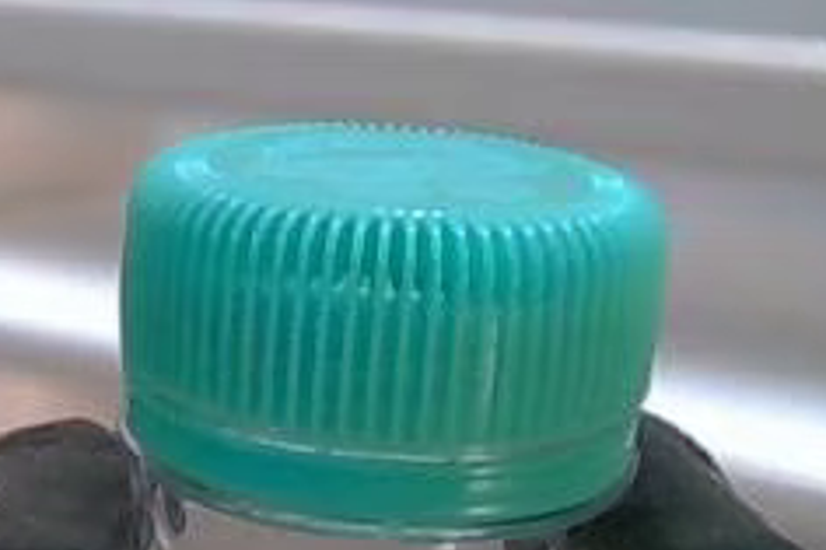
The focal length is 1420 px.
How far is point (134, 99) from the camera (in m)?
0.19
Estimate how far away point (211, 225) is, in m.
0.07
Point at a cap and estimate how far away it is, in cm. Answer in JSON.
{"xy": [393, 324], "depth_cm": 7.0}
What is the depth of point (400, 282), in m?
0.07
